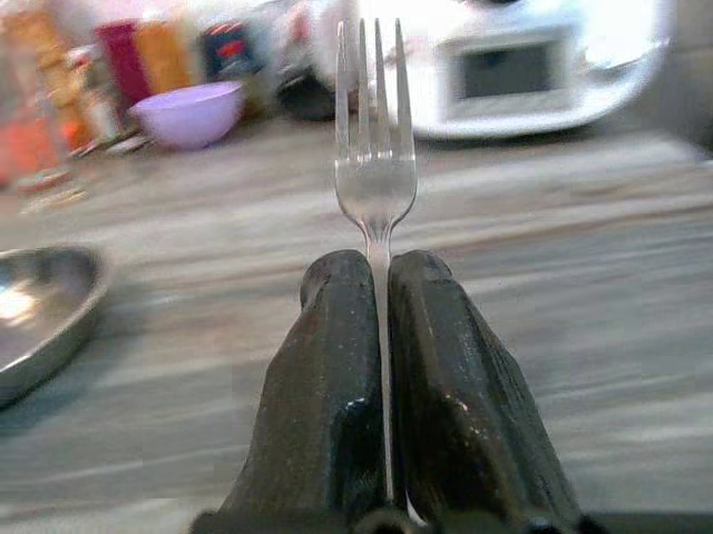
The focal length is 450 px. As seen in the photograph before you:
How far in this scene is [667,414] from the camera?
152mm

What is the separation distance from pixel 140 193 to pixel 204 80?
29.0 centimetres

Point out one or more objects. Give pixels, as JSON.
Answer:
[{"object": "clear plastic fork", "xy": [375, 166]}]

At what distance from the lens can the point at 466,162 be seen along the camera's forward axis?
0.403 m

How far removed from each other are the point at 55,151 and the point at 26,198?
0.061 meters

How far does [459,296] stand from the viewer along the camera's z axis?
0.076 meters

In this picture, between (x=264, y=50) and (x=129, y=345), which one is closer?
(x=129, y=345)

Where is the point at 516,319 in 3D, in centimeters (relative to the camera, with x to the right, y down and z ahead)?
(7.6, 2.8, 20.6)

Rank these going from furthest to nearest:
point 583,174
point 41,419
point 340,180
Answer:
point 583,174 > point 41,419 > point 340,180

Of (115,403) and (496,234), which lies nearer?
(115,403)

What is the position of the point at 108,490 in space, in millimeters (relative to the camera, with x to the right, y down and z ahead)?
(-85, 81, 157)

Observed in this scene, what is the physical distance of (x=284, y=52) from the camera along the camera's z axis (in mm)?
650

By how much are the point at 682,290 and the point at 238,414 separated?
20.6 centimetres

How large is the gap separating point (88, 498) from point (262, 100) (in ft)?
2.053

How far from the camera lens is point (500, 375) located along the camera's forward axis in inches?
2.50

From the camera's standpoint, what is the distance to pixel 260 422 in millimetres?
61

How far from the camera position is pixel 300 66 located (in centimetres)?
64.3

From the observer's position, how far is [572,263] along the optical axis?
0.241 metres
